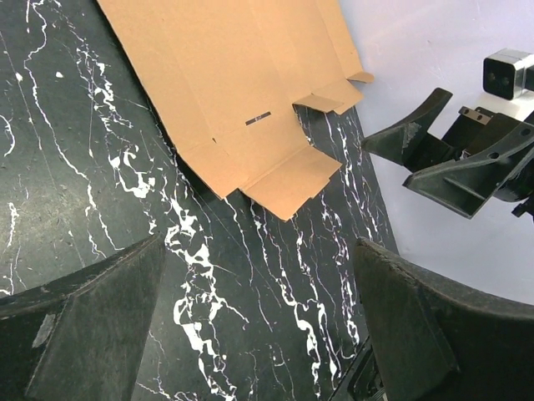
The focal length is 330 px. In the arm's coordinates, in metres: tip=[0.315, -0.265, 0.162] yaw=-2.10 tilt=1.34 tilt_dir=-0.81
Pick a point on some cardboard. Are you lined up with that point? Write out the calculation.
Cardboard: pixel (223, 68)
Spot straight below the gripper: (107, 271)
Gap right in the picture ≈ 0.092 m
Gap up in the picture ≈ 0.243 m
Picture right, in the arm's axes = (cos(yaw), sin(yaw)) = (cos(-2.10), sin(-2.10)) = (-0.505, -0.863)
Picture up, in the arm's axes = (-sin(yaw), cos(yaw)) = (0.863, -0.505)
Move = gap right × picture right + gap up × picture up = 0.092 × (-0.505, -0.863) + 0.243 × (0.863, -0.505) = (0.163, -0.202) m
Target = tip + move = (0.315, -0.265) + (0.163, -0.202) = (0.478, -0.467) m
Distance to move = √(0.163² + (-0.202)²) = 0.260 m
Lined up (within 0.02 m)? 0.260 ≥ 0.02, so no
